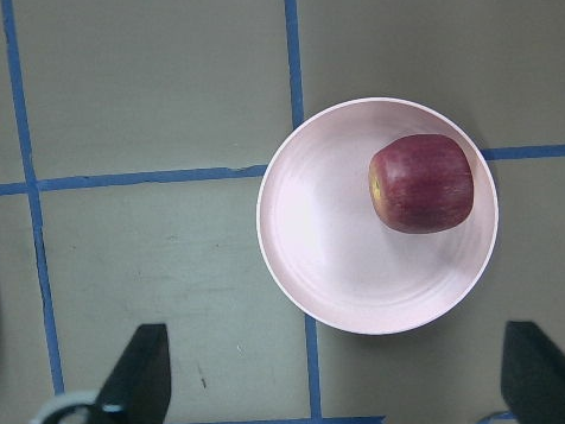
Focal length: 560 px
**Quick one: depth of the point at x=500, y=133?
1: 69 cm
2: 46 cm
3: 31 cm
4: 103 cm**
2

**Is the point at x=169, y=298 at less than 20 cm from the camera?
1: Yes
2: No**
2

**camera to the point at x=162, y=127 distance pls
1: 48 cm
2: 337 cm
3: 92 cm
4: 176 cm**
1

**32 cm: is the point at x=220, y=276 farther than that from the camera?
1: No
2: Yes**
2

